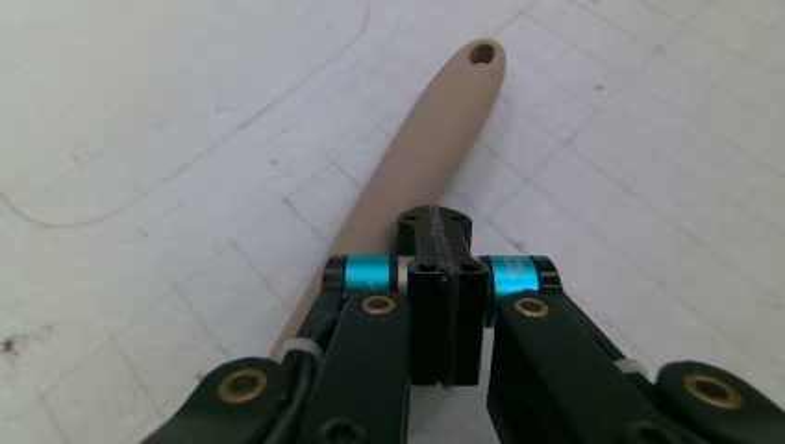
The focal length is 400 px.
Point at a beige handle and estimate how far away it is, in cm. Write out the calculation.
Pixel: (434, 141)
Edge pixels: (393, 139), (453, 176)
Apparent span = √((453 − 393)² + (176 − 139)²) = 70 px
True span ≈ 1.8 cm
Depth = focal length × true span ÷ apparent span = 400 × 1.8 ÷ 70 = 10.3 cm
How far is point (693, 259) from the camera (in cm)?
11.4
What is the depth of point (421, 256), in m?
0.08
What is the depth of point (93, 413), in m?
0.10
